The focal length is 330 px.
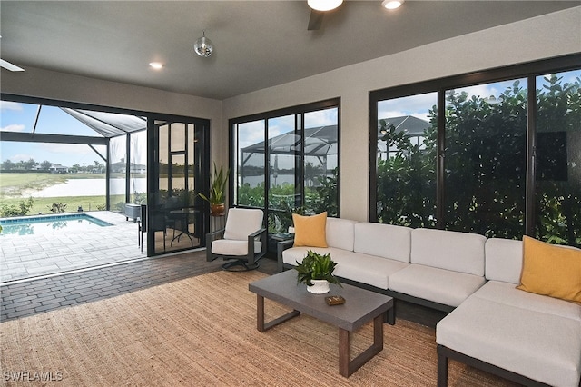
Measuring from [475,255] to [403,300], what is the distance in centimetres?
81

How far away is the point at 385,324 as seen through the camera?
3197 millimetres

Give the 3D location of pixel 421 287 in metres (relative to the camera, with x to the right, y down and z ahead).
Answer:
(1.17, 0.84, 2.90)

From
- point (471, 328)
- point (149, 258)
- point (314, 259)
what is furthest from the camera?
point (149, 258)

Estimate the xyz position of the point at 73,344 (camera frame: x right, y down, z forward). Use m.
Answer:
(-1.83, 1.28, 2.76)

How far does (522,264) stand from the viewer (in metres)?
2.81

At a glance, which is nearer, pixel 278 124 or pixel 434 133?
pixel 434 133

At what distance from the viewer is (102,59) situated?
4113mm

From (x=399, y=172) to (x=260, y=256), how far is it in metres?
2.32

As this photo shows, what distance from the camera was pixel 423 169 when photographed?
156 inches

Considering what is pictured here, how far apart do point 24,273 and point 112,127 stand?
18.8ft

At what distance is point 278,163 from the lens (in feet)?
19.0

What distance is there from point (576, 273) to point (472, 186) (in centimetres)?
132

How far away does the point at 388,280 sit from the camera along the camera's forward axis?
314 centimetres

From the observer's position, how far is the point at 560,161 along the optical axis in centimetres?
305

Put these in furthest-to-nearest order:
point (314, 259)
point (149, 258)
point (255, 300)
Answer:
1. point (149, 258)
2. point (255, 300)
3. point (314, 259)

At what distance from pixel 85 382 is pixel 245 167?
4572 millimetres

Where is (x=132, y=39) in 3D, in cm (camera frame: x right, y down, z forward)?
(-169, -165, 349)

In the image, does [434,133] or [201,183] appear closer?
[434,133]

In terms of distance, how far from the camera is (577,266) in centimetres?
247

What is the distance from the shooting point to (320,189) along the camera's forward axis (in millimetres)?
5043

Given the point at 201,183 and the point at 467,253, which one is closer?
the point at 467,253

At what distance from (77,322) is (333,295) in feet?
8.27
